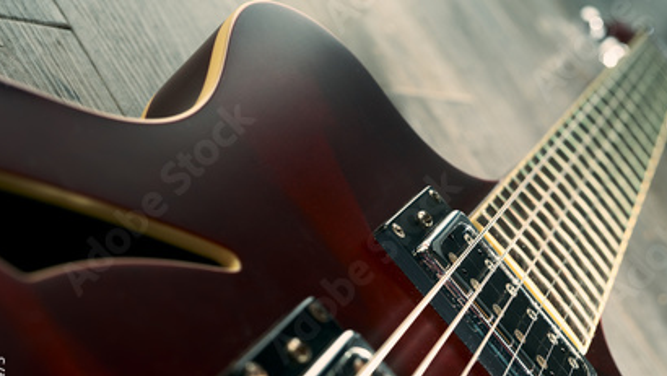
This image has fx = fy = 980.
> What's the distance to the fretboard from the camera position? Answer in cm. Leave out the unit.
63.8
